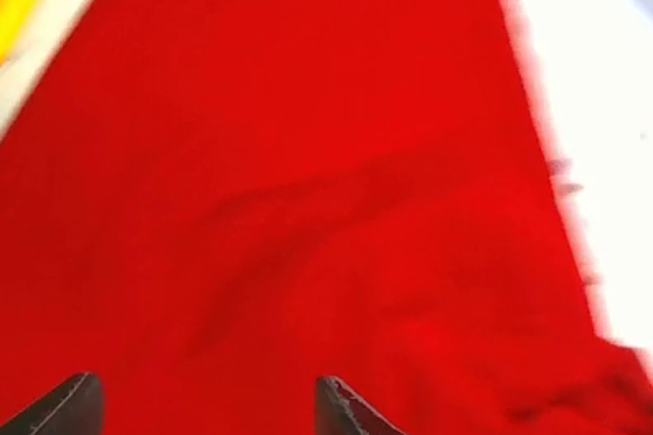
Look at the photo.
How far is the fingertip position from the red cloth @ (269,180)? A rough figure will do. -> 22 cm
